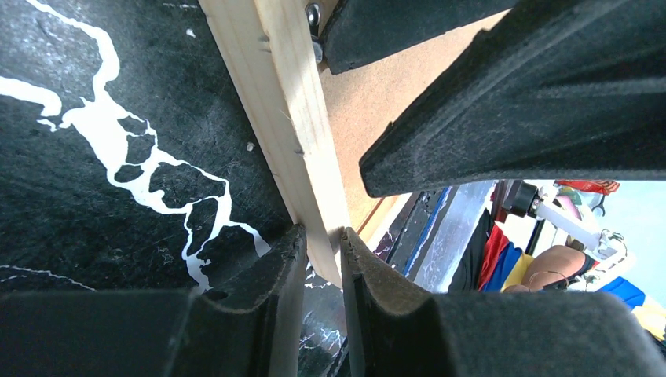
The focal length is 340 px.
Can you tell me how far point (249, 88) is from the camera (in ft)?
0.308

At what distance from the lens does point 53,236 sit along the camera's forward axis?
0.073 m

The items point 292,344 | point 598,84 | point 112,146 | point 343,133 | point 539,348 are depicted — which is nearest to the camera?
point 539,348

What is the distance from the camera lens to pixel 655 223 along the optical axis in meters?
2.039

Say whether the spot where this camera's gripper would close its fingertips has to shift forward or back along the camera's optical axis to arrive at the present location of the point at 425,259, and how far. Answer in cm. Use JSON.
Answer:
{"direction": "forward", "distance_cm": 28.7}

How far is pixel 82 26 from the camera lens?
0.211 feet

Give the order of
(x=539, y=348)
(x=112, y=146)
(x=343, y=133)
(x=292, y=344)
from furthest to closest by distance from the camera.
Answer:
(x=343, y=133) > (x=292, y=344) > (x=112, y=146) > (x=539, y=348)

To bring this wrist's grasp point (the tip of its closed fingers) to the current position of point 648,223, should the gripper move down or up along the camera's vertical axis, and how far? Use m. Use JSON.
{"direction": "down", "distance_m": 0.176}

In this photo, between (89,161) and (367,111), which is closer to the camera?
(89,161)

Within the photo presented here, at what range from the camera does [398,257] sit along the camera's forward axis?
330 millimetres

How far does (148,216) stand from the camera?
0.090 meters

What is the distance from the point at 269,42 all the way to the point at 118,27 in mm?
31

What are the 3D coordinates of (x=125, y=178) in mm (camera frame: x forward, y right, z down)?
(82, -49, -3)

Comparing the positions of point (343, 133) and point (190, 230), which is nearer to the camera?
point (190, 230)

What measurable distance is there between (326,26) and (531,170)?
0.072 metres

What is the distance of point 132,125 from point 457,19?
3.78 inches

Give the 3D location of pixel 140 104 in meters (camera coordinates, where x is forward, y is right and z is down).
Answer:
(0.078, -0.043, -0.020)

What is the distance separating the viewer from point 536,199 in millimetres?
1060

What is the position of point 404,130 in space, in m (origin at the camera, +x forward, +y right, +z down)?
(0.066, 0.015, -0.012)

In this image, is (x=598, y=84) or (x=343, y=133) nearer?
(x=598, y=84)

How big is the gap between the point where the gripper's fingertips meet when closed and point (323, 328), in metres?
0.109

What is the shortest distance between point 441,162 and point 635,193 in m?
2.802

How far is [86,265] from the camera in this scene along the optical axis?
0.081m

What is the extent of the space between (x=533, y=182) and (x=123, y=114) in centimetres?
121.0

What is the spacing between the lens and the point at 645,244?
204.1 cm

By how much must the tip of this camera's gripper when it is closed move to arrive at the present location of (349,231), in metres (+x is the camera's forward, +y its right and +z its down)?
(-0.015, 0.011, -0.002)

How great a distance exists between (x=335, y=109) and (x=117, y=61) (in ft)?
0.258
